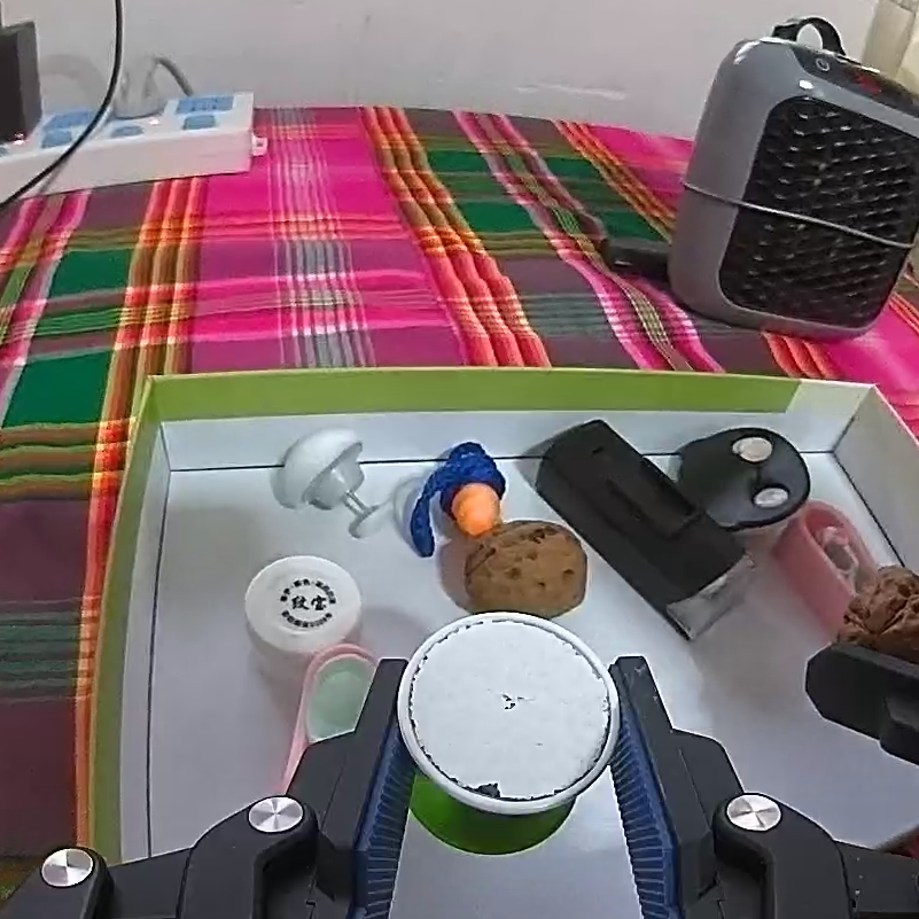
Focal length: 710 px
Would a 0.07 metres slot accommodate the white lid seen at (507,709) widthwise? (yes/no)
yes

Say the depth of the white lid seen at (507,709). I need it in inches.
The white lid seen at (507,709) sits about 4.1 inches away.

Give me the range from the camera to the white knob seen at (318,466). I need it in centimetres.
17.5 centimetres, roughly.

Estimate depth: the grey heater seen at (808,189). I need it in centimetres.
Estimated at 25.1 centimetres.

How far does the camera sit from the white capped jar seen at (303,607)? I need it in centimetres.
About 14.9 centimetres.

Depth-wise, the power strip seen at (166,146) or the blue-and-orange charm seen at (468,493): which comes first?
The blue-and-orange charm is the nearer one.

